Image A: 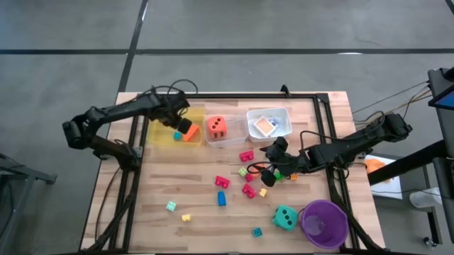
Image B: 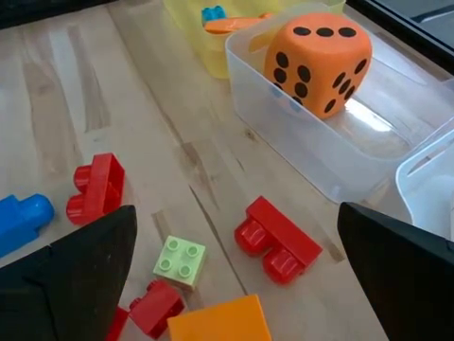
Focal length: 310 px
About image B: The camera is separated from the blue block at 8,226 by 239 millimetres.
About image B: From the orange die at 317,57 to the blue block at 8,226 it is 299 millimetres.
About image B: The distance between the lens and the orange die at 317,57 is 279 millimetres.
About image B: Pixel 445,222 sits 271 millimetres from the camera.
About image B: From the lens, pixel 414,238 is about 78 millimetres away.
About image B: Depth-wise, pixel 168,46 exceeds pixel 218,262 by 180 millimetres.
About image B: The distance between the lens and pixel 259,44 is 329 millimetres.
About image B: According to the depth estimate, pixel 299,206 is 285 millimetres from the camera.
